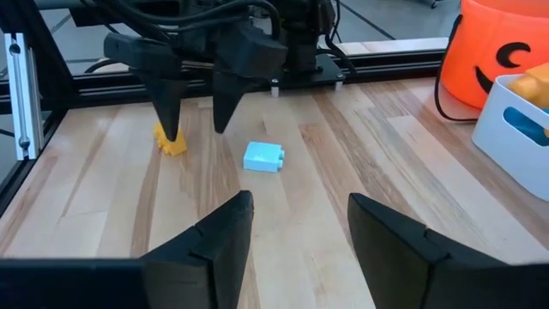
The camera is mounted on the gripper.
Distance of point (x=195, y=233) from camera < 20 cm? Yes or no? Yes.
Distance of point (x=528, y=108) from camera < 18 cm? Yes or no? No.
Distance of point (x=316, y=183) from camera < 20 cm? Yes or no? No.
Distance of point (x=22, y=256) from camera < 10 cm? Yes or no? No.
